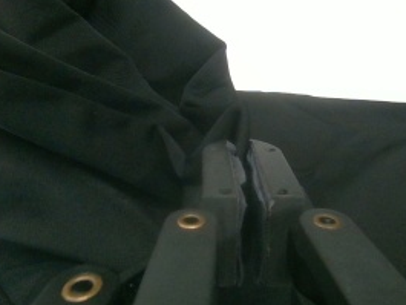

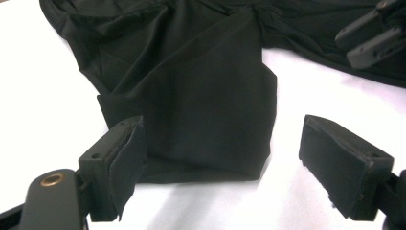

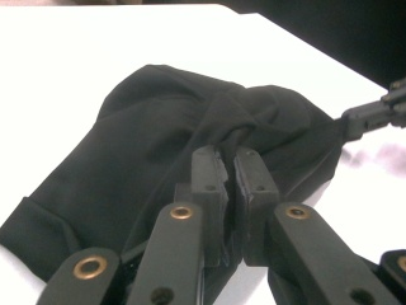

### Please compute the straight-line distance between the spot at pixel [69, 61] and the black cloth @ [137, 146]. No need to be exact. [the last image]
approx. 16 centimeters

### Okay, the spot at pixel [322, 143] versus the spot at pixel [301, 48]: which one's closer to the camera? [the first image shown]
the spot at pixel [322, 143]

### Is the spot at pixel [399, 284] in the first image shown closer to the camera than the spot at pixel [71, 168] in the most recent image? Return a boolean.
true

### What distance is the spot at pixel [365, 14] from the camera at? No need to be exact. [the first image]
approx. 32 centimeters

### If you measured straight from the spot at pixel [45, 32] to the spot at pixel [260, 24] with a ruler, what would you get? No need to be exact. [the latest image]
approx. 40 centimeters

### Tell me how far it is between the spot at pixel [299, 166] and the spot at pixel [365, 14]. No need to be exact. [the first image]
approx. 22 centimeters

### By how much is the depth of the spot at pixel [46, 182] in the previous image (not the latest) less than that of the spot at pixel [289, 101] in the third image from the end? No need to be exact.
16 centimeters

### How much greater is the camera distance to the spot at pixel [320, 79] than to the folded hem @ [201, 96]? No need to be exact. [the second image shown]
approx. 3 centimeters

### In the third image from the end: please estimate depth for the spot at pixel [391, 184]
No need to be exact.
approx. 20 centimeters

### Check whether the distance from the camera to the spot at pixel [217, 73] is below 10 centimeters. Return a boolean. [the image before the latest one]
false

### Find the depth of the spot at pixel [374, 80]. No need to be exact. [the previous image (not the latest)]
approx. 22 centimeters

